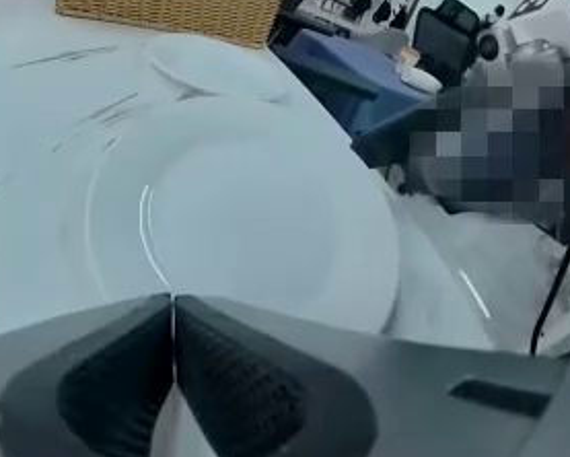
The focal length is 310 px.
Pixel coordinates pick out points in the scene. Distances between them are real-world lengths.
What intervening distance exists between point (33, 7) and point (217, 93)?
286 millimetres

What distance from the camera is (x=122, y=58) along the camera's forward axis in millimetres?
235

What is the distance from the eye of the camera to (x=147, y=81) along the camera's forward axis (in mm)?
228

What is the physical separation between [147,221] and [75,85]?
14.2 cm

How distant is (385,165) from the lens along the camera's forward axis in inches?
9.02

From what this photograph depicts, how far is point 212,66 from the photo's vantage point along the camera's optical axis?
29.6 cm

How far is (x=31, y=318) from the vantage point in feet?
0.30

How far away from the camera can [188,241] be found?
150 millimetres

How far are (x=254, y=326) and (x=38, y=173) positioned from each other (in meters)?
0.13

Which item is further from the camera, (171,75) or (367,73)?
(367,73)

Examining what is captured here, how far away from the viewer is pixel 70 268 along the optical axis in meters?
0.11

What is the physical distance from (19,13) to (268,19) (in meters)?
0.34

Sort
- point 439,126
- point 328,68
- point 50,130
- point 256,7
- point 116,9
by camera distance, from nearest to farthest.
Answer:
point 50,130
point 439,126
point 116,9
point 256,7
point 328,68

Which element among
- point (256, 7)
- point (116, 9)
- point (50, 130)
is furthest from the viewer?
point (256, 7)

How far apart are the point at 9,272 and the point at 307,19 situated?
122.1cm

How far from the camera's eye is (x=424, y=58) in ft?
5.82

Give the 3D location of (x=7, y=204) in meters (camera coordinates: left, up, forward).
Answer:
(0.126, 0.003, 0.107)

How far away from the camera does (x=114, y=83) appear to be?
20.4 cm

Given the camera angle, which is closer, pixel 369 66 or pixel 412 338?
pixel 412 338

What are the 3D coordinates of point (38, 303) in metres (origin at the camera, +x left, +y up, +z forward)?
(0.089, -0.035, 0.096)

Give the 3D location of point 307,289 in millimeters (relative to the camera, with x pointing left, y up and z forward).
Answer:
(-12, -31, 171)

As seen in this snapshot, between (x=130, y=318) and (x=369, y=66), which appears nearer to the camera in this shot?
(x=130, y=318)

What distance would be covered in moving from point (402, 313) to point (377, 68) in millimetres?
1163
